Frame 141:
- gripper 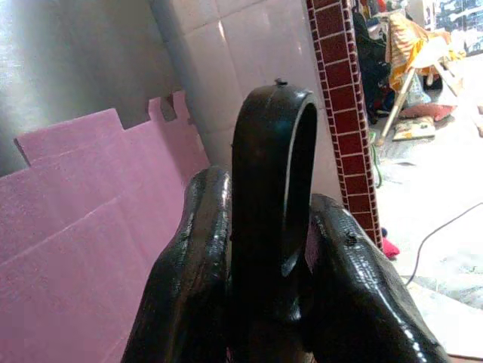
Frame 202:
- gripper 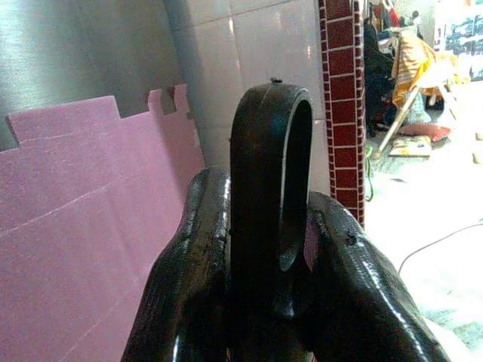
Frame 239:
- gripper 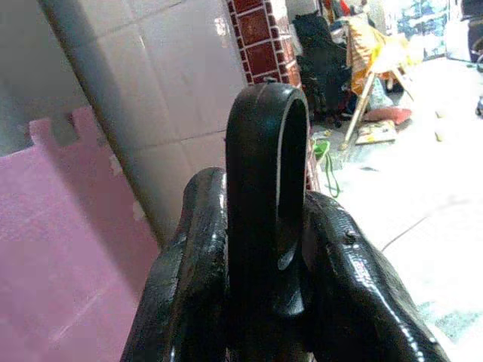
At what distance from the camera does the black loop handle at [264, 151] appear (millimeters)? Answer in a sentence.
The black loop handle at [264, 151] sits 62 mm from the camera.

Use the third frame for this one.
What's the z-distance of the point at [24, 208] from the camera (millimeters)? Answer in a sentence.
The camera sees the point at [24, 208] at a depth of 426 mm.

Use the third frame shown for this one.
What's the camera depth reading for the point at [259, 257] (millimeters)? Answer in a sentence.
Along the camera's viewing axis, the point at [259, 257] is 64 mm out.

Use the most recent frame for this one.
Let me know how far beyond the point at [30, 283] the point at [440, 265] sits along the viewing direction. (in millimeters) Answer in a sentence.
Measured from the camera, the point at [440, 265] sits behind the point at [30, 283] by 661 mm.

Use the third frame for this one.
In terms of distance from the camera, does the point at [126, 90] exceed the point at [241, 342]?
yes

